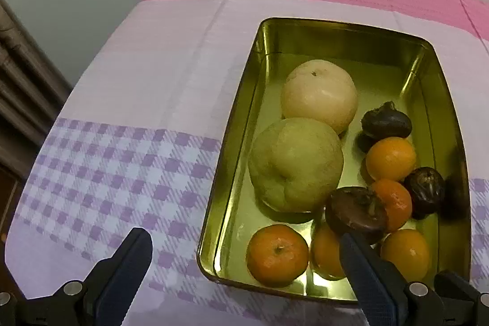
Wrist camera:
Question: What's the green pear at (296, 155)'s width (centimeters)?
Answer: 6.0

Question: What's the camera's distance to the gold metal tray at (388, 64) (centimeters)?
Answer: 24.8

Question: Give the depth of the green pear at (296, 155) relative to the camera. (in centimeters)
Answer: 15.5

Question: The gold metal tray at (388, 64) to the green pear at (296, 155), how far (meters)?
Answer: 0.180

